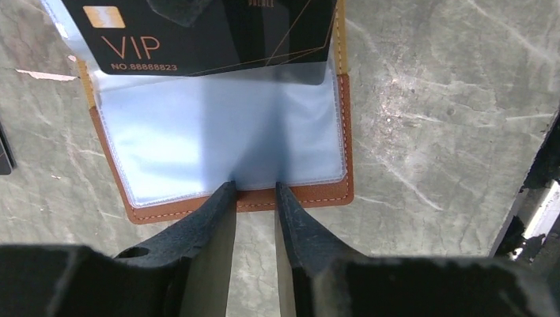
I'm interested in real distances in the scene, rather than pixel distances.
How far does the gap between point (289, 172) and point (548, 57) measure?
0.350 feet

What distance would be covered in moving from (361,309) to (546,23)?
14.0 cm

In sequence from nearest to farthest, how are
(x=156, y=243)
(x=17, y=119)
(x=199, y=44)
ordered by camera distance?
(x=156, y=243), (x=199, y=44), (x=17, y=119)

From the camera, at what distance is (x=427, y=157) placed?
146 mm

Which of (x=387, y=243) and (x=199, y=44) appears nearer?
(x=199, y=44)

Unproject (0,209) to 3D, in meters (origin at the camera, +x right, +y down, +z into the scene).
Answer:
(-0.141, 0.025, 0.166)

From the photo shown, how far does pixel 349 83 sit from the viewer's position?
5.25 inches

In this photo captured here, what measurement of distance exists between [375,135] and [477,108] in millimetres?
40

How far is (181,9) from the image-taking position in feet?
0.321

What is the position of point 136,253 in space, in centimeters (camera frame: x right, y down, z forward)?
(-3.1, 2.0, 7.3)

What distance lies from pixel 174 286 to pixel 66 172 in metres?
0.133

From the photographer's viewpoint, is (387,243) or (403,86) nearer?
(403,86)

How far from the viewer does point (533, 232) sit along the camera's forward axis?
0.524ft

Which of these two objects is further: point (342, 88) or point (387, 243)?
point (387, 243)

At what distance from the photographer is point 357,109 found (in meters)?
0.138

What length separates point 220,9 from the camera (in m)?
0.105

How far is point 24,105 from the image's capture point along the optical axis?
0.142 metres

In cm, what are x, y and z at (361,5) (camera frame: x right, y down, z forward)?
(2.9, -5.5, 12.1)

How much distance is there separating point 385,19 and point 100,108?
117 millimetres

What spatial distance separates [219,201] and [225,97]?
4.3cm

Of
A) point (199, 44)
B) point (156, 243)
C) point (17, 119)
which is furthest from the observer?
point (17, 119)

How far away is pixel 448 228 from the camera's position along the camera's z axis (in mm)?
161

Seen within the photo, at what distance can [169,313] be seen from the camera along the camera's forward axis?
5.5cm
